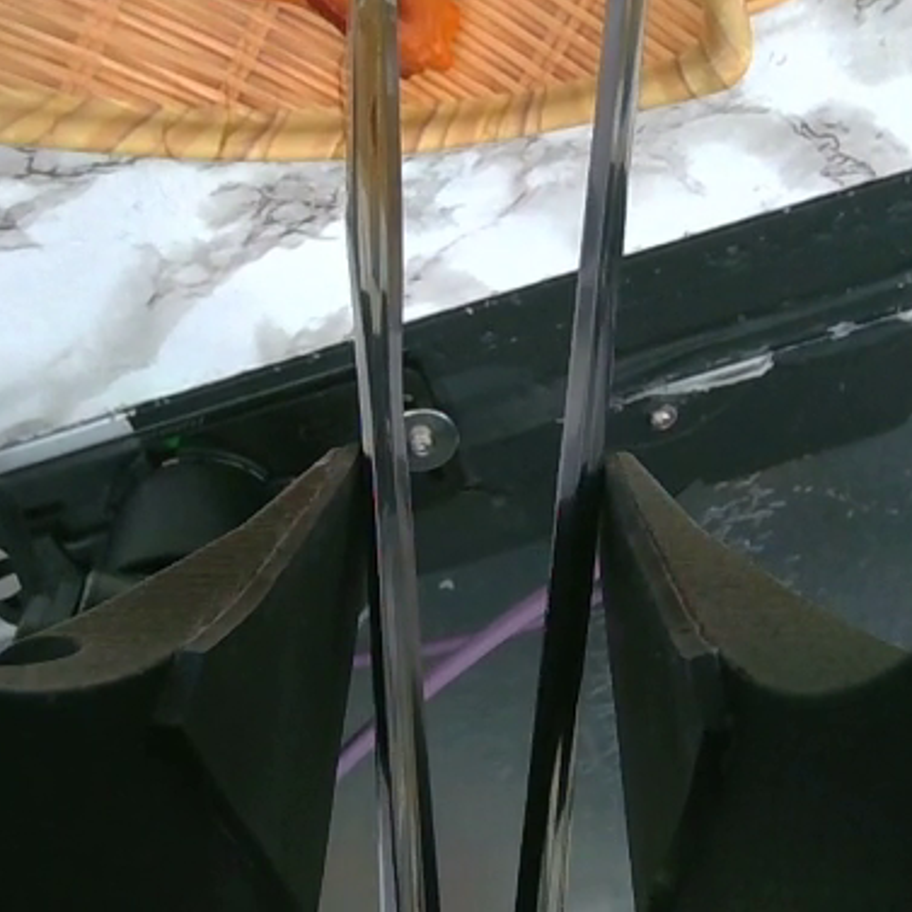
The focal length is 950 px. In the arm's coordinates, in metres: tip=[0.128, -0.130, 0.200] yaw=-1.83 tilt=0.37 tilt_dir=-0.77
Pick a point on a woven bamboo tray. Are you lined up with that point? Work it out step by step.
Woven bamboo tray: pixel (10, 35)
Going straight down, the gripper lands at: (482, 467)
Offset right in the image ≈ -0.102 m
Offset up in the image ≈ 0.034 m
Image right, in the arm's axes = (cos(yaw), sin(yaw)) = (cos(-1.83), sin(-1.83)) = (-0.256, -0.967)
Image up, in the arm's axes = (-sin(yaw), cos(yaw)) = (0.967, -0.256)
Move = offset right · image right + offset up · image up = -0.102 · (-0.256, -0.967) + 0.034 · (0.967, -0.256) = (0.059, 0.090) m
Target = tip + move = (0.128, -0.130) + (0.059, 0.090) = (0.187, -0.040) m
Length of the move = √(0.059² + 0.090²) = 0.108 m
Lined up (within 0.02 m)? 0.108 ≥ 0.02, so no
